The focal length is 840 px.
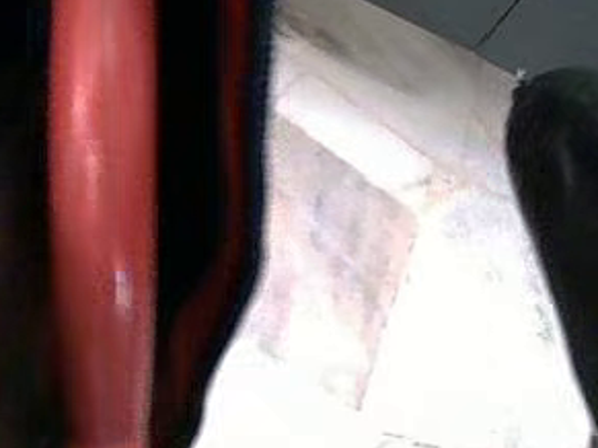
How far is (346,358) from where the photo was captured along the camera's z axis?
2.819 feet

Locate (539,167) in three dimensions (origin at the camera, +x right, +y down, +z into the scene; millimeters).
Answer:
(26, -6, 90)

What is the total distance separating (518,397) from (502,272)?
0.147 metres

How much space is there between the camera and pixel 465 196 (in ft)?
3.290

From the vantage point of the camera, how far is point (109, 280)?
0.075 meters

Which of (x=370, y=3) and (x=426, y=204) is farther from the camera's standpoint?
(x=426, y=204)

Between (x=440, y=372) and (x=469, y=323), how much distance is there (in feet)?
0.237

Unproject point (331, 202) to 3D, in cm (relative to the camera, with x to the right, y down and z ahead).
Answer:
(3.7, -2.5, 93.8)

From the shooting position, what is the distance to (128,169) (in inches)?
2.98

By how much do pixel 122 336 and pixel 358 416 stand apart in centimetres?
78.4

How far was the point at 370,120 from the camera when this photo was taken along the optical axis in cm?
101.0

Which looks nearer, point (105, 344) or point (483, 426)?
point (105, 344)

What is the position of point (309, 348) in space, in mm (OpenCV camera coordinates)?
(10, 127, 851)

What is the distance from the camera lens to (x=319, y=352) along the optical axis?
85.3 cm

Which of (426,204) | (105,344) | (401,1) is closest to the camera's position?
(105,344)

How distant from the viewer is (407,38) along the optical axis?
109.3cm

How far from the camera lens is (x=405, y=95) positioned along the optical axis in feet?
3.434

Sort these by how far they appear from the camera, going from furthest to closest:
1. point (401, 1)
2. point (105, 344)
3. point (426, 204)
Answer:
point (426, 204) > point (401, 1) > point (105, 344)

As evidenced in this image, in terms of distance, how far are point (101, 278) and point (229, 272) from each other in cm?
2.8

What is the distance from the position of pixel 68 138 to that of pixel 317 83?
37.45 inches

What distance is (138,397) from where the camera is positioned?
8.2cm
